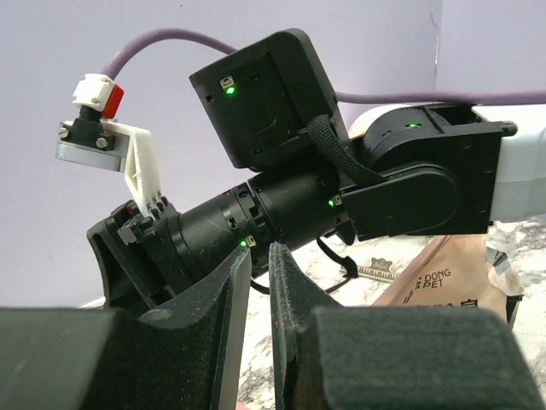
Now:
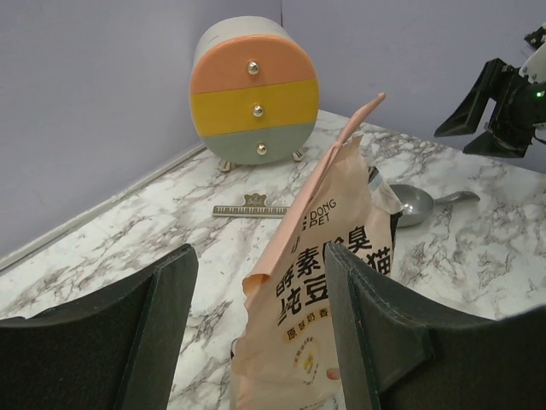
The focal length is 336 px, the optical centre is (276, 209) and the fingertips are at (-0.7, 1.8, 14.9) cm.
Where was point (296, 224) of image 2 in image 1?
[409, 278]
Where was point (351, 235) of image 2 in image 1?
[463, 305]
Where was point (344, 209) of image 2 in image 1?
[458, 280]
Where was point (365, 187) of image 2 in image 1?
[483, 267]
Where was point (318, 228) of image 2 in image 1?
[431, 290]
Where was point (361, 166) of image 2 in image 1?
[480, 248]
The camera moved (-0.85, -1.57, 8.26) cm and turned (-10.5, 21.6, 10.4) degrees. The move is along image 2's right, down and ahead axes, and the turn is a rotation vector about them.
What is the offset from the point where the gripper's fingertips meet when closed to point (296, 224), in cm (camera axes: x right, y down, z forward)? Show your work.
Match in image 1: (409, 278)
Lens distortion: small
With the camera's turn undone = (409, 278) rotated by (10.5, -21.6, -10.4) degrees = (279, 201)
Disparity in y = 201 − 224 = -23 px
Pixels from centre = 201 − 209 = -8 px
Depth = (focal length × move down − pixels from centre × move ahead) / disparity = (336 × (-1.57) − (-8) × 8.26) / (-23) = (-527.52 − (-66.08)) / (-23) = -461.44 / (-23) = 20.1 cm
Right of the camera = (x − centre x) × depth / focal length = (296 − 276) × 20.1 / 336 = 1.2 cm
Down from the camera = (y − centre y) × depth / focal length = (224 − 209) × 20.1 / 336 = 0.9 cm
Offset = (right, down, depth) − fingertips = (1.2, 0.9, 20.1) − (-0.7, 1.8, 14.9) = (1.9, -0.9, 5.2) cm
Would closing now pinch that exact spot? no
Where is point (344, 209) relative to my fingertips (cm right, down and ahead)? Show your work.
Match in image 1: (458, 280)
Lens distortion: small, but there's too little parallax to triangulate reliably
Estimated depth ≈ 26.7 cm
Right of the camera = (x − centre x) × depth / focal length = (344 − 276) × 26.7 / 336 = 5.4 cm
Down from the camera = (y − centre y) × depth / focal length = (209 − 209) × 26.7 / 336 = 0.0 cm
Offset = (right, down, depth) − fingertips = (5.4, 0.0, 26.7) − (-0.7, 1.8, 14.9) = (6.1, -1.8, 11.8) cm
Would closing now pinch that exact spot? no
